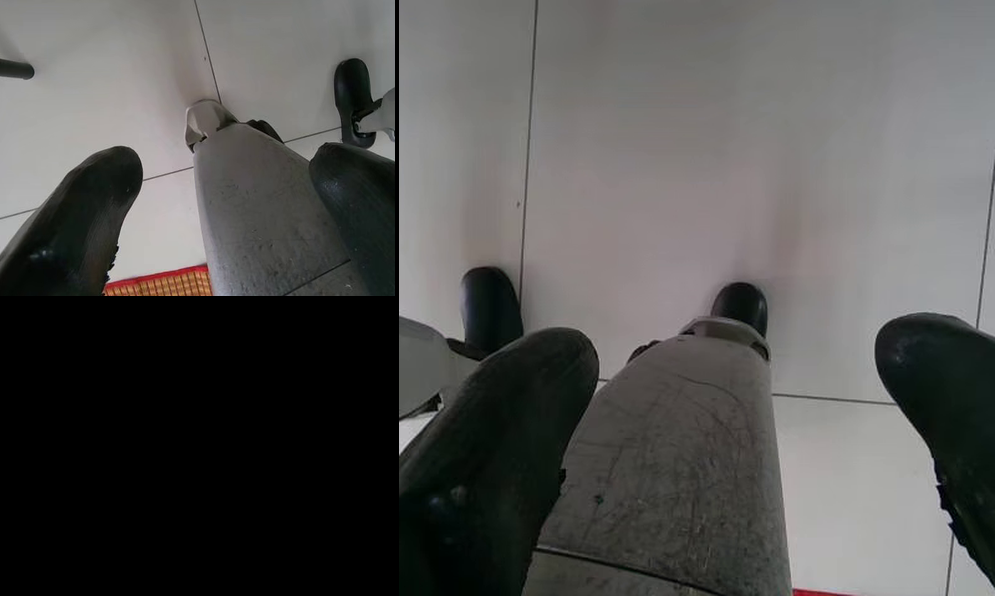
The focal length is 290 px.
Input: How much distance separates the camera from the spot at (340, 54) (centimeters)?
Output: 60.0 cm
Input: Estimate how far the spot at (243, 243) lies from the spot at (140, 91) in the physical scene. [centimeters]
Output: 54.6 cm
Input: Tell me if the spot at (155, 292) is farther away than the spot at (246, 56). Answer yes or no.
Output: yes
